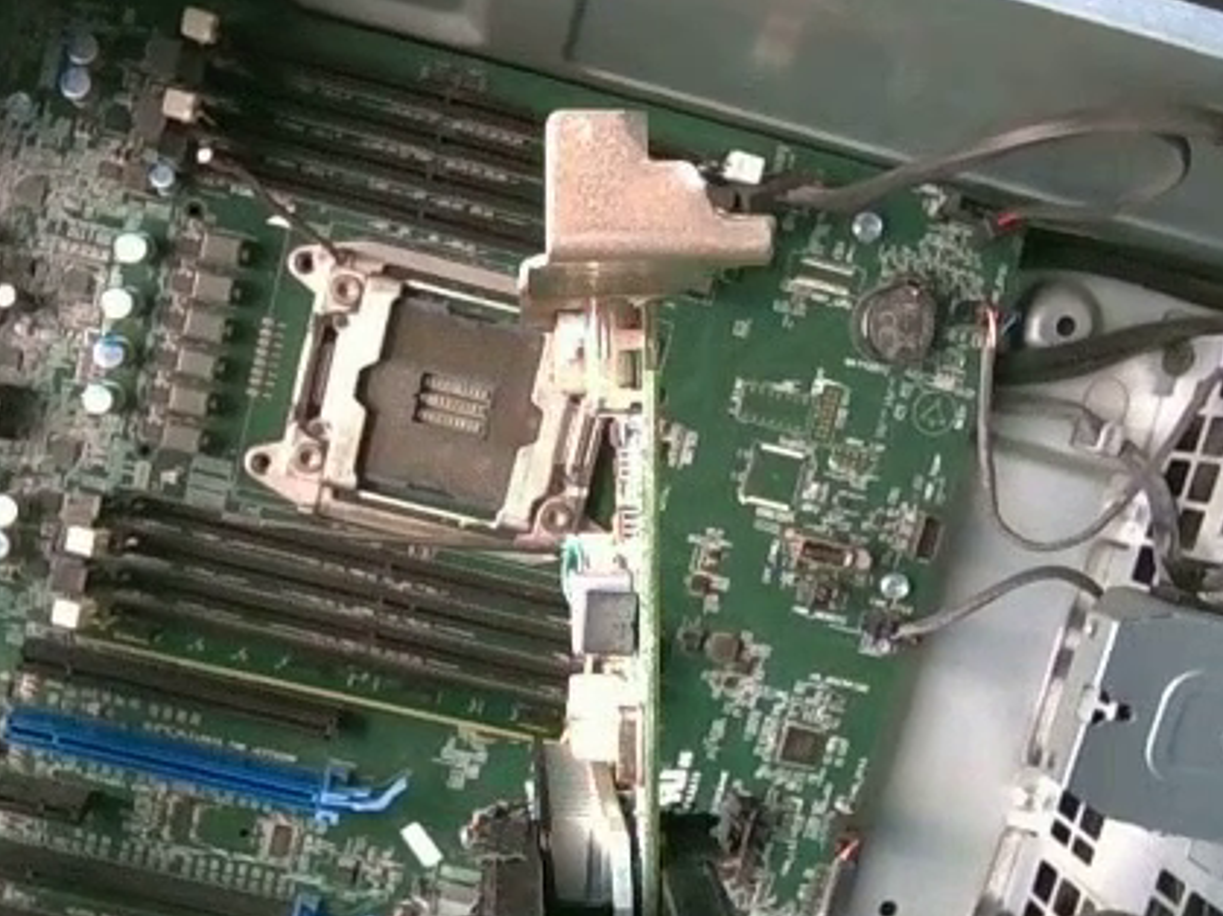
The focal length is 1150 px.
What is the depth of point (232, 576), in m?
0.319
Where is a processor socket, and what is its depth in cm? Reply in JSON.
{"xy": [430, 430], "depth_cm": 31.5}
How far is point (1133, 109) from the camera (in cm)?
21.9
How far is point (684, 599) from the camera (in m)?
0.327
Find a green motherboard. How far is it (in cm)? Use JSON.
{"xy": [191, 716], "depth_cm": 32.5}
